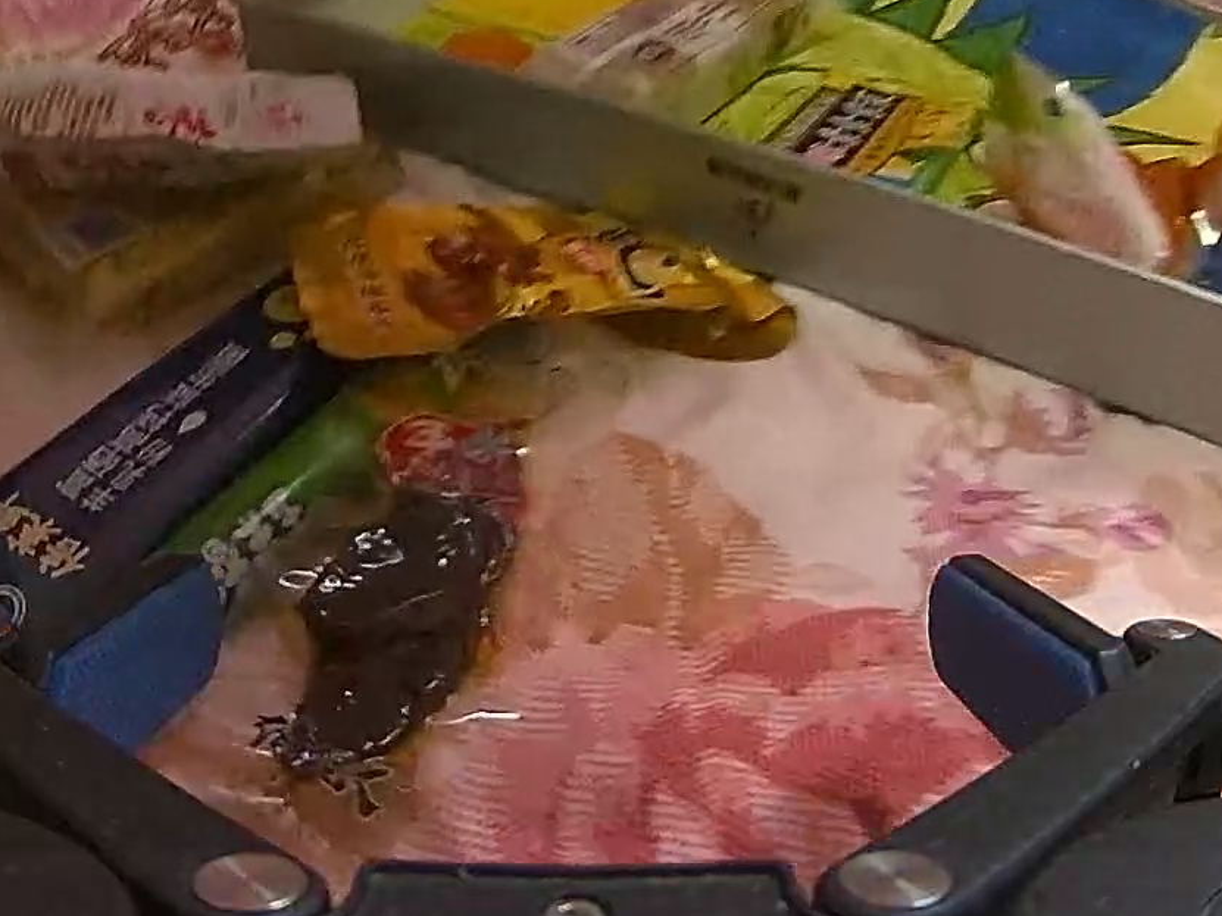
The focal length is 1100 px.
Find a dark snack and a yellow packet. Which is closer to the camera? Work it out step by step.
Dark snack: at (394, 610), depth ≈ 16.4 cm
Yellow packet: at (394, 278), depth ≈ 23.2 cm
Depths: 16.4 < 23.2
Closer: dark snack
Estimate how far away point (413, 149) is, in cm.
30.3
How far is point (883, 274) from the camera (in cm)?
24.3
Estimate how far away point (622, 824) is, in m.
0.144
